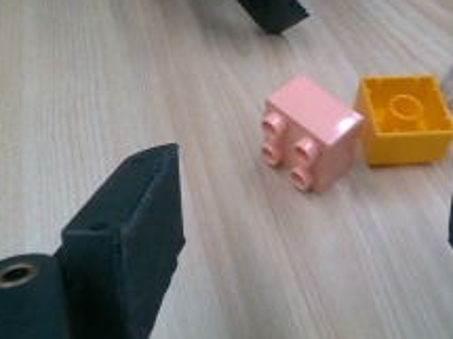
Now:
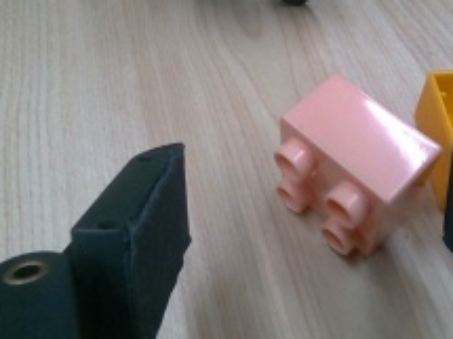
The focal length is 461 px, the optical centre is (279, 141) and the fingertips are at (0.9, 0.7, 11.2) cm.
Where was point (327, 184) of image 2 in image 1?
[294, 139]
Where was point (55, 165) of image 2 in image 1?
[106, 136]
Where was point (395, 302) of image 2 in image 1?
[337, 221]
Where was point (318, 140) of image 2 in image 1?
[289, 111]
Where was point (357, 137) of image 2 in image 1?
[313, 110]
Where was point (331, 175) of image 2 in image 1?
[297, 134]
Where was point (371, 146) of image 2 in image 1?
[322, 115]
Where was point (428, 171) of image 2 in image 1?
[357, 131]
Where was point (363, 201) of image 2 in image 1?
[316, 147]
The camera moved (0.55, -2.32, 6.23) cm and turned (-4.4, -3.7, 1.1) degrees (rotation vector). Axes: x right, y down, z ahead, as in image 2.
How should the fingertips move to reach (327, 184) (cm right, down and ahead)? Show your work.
Same point in image 1: (294, 139)
Lens distortion: small
Corrected for the turn = (294, 139) rotated by (4.4, 3.7, -1.1) degrees = (324, 103)
Disparity in y = 103 − 184 = -81 px
Pixels from centre = 103 − 141 = -38 px
Depth = (focal length × move down − pixels from centre × move ahead) / disparity = (461 × (-2.32) − (-38) × 6.23) / (-81) = (-1069.52 − (-236.74)) / (-81) = -832.78 / (-81) = 10.3 cm
Right of the camera = (x − centre x) × depth / focal length = (327 − 279) × 10.3 / 461 = 1.1 cm
Down from the camera = (y − centre y) × depth / focal length = (184 − 141) × 10.3 / 461 = 1.0 cm
From the fingertips = (right, down, depth) − fingertips = (1.1, 1.0, 10.3) − (0.9, 0.7, 11.2) = (0.2, 0.3, -0.9) cm
Between the fingers? yes
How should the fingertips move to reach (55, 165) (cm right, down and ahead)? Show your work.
Same point in image 1: (106, 136)
Lens distortion: small
Corrected for the turn = (106, 136) rotated by (4.4, 3.7, -1.1) degrees = (138, 104)
Disparity in x = 138 − 55 = 83 px
Pixels from centre = 138 − 279 = -141 px
Depth = (focal length × move right − pixels from centre × move ahead) / disparity = (461 × 0.55 − (-141) × 6.23) / 83 = (253.55 − (-878.43)) / 83 = 1131.98 / 83 = 13.6 cm
Right of the camera = (x − centre x) × depth / focal length = (55 − 279) × 13.6 / 461 = -6.6 cm
Down from the camera = (y − centre y) × depth / focal length = (165 − 141) × 13.6 / 461 = 0.7 cm
From the fingertips = (right, down, depth) − fingertips = (-6.6, 0.7, 13.6) − (0.9, 0.7, 11.2) = (-7.5, 0.0, 2.4) cm
Between the fingers? no
